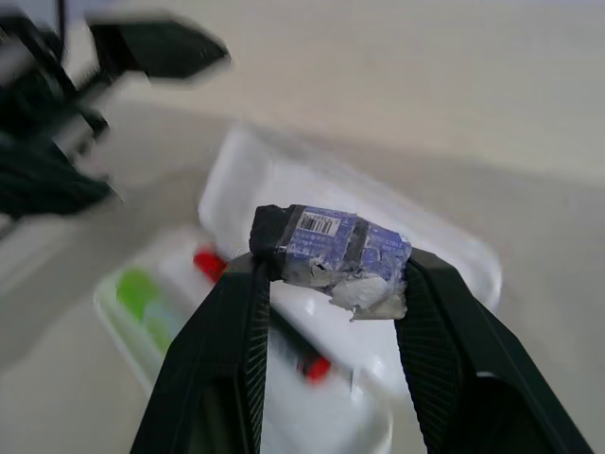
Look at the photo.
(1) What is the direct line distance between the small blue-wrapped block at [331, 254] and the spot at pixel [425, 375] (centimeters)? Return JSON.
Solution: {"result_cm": 3.1}
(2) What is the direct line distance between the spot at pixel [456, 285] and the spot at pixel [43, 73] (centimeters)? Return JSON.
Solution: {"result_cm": 19.2}
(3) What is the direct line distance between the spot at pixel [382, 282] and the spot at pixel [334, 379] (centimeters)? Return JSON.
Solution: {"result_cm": 13.5}
